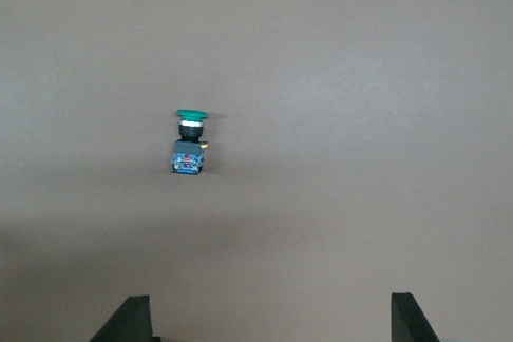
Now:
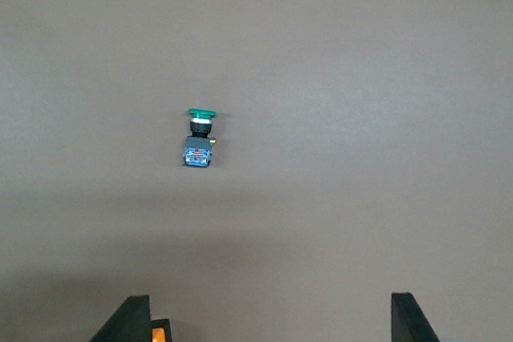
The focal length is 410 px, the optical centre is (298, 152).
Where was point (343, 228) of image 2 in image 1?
[348, 239]
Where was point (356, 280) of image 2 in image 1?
[362, 294]
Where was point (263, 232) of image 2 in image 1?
[261, 244]
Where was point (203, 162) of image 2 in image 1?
[193, 168]
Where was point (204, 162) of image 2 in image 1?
[194, 168]
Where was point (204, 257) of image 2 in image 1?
[197, 270]
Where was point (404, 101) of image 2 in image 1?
[417, 99]
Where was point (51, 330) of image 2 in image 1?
out of view
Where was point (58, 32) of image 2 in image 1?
[31, 24]
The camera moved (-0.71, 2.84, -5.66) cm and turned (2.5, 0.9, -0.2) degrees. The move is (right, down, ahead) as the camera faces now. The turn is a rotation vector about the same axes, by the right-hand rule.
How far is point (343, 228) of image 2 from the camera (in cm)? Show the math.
Match in image 1: (348, 239)
Lens distortion: small
Without the rotation = (348, 239) rotated by (-2.5, -0.9, 0.2) degrees = (342, 258)
Disparity in y = 258 - 228 = 30 px
Pixels from centre = 258 - 152 = 106 px
Depth = (focal length * move down - pixels from centre * move ahead) / disparity = (410 * 2.84 - 106 * (-5.66)) / 30 = (1164.4 - (-599.96)) / 30 = 1764.36 / 30 = 58.8 cm
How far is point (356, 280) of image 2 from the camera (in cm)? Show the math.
Match in image 1: (362, 294)
Lens distortion: small
Without the rotation = (362, 294) rotated by (-2.5, -0.9, 0.2) degrees = (356, 314)
Disparity in y = 314 - 280 = 34 px
Pixels from centre = 314 - 152 = 162 px
Depth = (focal length * move down - pixels from centre * move ahead) / disparity = (410 * 2.84 - 162 * (-5.66)) / 34 = (1164.4 - (-916.92)) / 34 = 2081.32 / 34 = 61.2 cm
